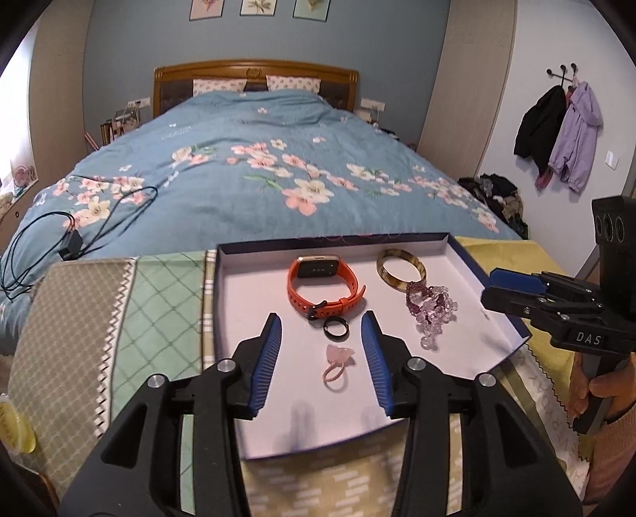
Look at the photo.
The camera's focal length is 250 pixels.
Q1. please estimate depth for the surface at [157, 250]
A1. Its depth is about 32.6 cm.

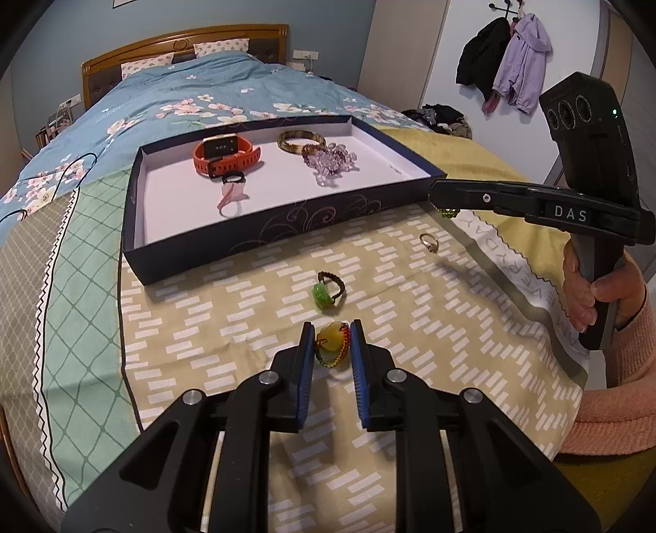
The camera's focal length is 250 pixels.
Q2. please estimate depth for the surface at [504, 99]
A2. Its depth is about 107.2 cm.

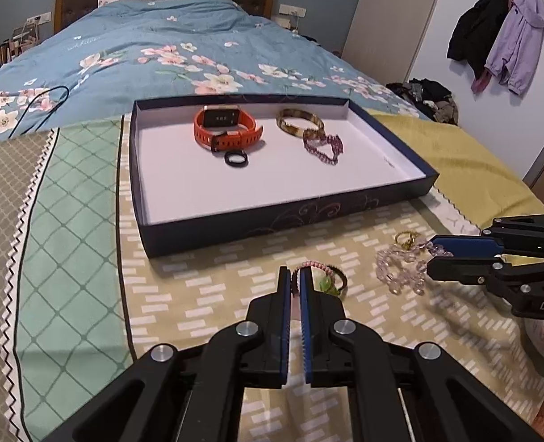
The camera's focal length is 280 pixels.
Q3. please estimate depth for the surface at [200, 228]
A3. Its depth is about 16.9 cm.

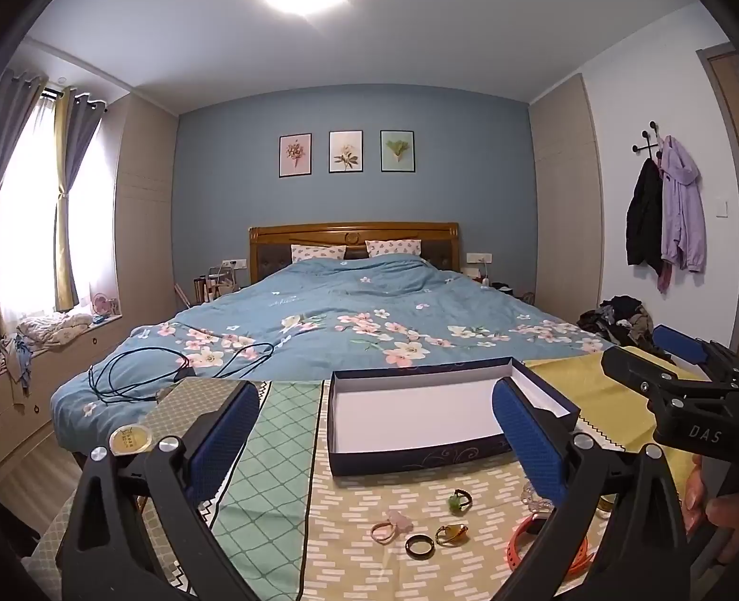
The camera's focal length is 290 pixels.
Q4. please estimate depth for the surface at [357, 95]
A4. Its depth is about 220.8 cm.

